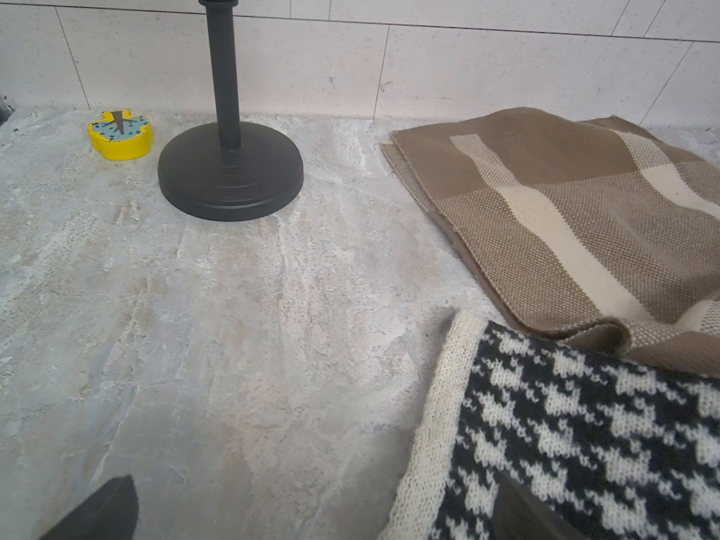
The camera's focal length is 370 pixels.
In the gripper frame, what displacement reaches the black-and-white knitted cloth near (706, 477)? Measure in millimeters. It's 166mm right, 56mm down and 42mm forward in the gripper's frame.
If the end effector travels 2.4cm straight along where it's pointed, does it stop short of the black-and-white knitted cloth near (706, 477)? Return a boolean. True
